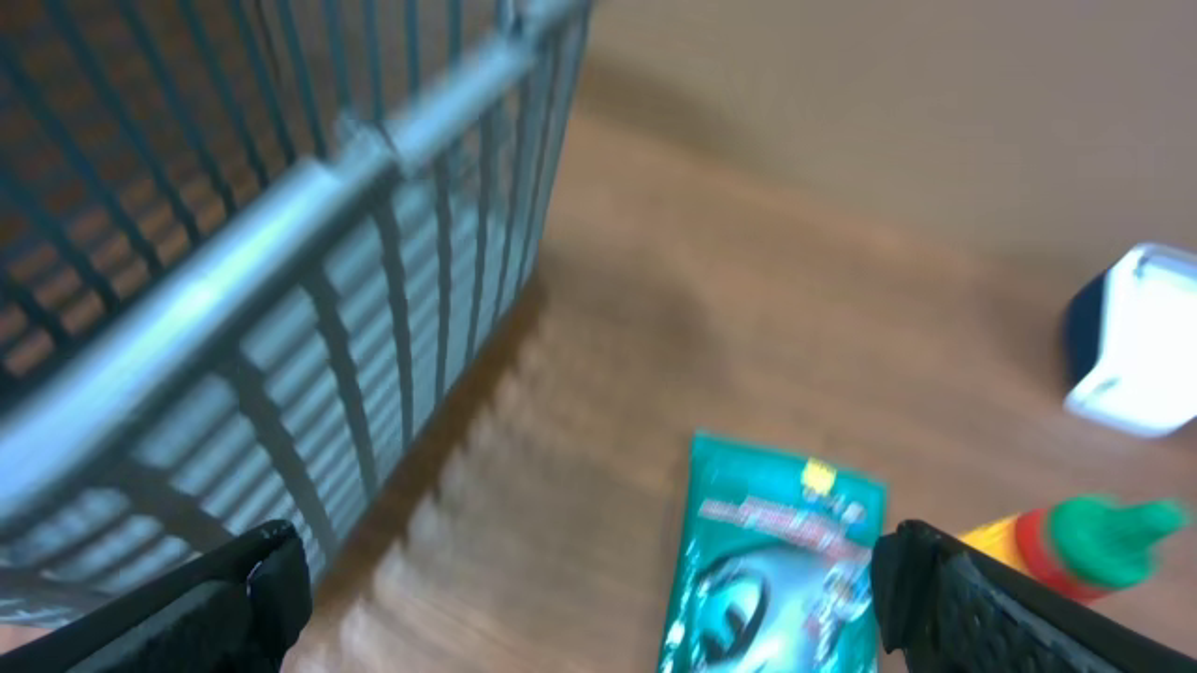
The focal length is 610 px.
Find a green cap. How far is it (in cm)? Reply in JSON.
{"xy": [1108, 533], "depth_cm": 26.8}
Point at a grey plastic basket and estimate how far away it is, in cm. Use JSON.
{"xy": [221, 404], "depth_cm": 17.4}
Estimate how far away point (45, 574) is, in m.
0.154
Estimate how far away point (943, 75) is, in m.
0.513
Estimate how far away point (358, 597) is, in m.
0.359
